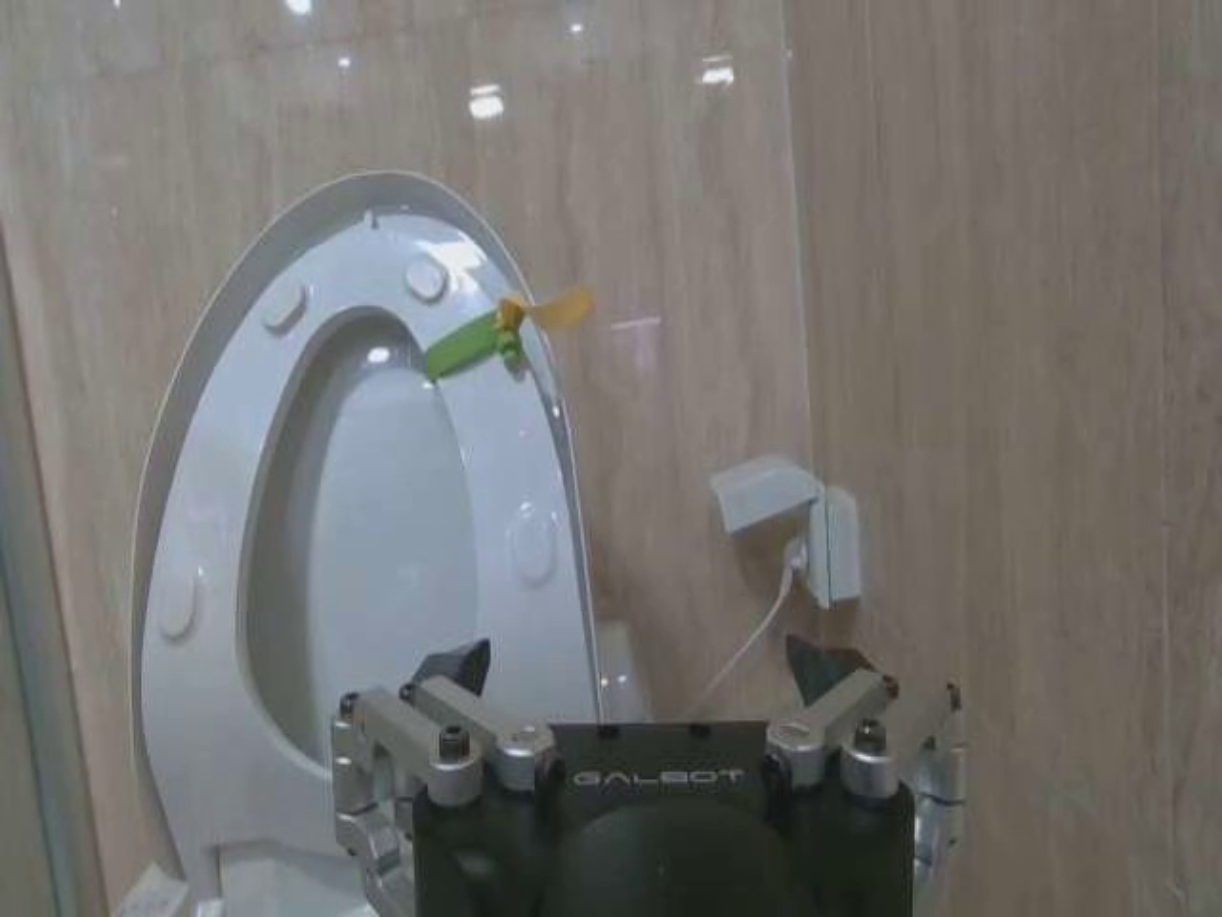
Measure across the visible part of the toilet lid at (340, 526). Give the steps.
True size: about 38.1 cm
Endpoints: (133, 555), (574, 495)
Size in the image = sqrt((574 - 133)^2 + (555 - 495)^2) = 445 px
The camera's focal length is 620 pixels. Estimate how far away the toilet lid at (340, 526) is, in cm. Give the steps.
Distance from the camera = focal length * true size / size in the image = 620 * 38.1 / 445 = 53.1 cm
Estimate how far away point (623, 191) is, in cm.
83.8
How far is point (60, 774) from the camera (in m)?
0.87
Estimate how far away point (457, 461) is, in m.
0.56
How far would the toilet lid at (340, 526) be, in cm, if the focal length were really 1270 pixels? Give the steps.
Distance from the camera = focal length * true size / size in the image = 1270 * 38.1 / 445 = 108.7 cm
